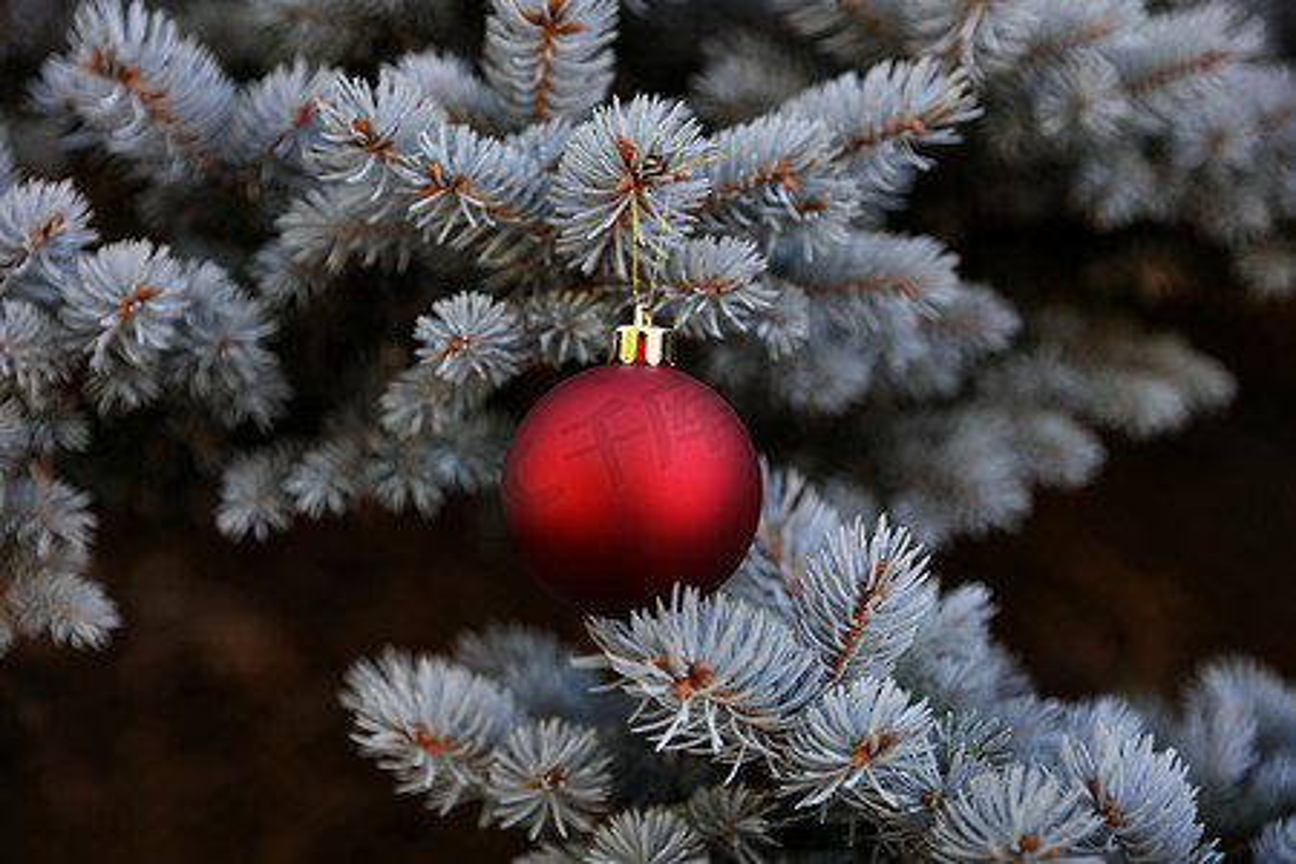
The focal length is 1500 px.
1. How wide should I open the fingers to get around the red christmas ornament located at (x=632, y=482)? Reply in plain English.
A grasp on the red christmas ornament located at (x=632, y=482) requires a jaw opening of about 6.2 cm.
